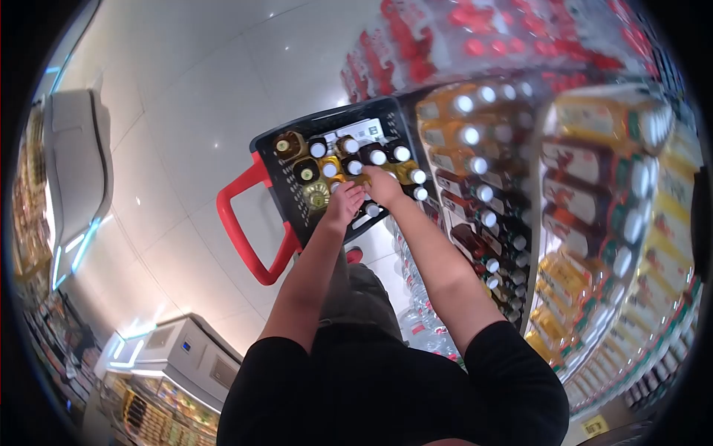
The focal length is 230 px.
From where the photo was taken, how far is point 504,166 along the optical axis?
1.692 ft

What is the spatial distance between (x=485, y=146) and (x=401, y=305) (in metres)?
1.385

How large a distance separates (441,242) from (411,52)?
40.2 centimetres

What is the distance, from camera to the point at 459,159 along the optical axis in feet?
1.800

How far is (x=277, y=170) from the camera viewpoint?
60.8 cm

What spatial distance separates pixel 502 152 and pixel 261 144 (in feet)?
2.079

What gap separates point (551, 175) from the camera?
0.294 metres

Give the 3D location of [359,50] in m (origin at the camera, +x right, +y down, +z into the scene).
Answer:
(-0.009, -0.604, 0.618)

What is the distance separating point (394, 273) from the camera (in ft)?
4.851

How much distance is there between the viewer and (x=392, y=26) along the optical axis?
1.227 feet

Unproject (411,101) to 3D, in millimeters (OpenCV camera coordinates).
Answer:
(205, -520, 839)

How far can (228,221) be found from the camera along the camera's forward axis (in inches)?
13.80

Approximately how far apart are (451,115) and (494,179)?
0.228 meters

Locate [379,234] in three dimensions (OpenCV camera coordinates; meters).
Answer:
(0.100, 0.054, 1.340)

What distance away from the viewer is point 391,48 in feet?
1.461

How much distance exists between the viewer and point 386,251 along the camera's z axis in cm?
140.8
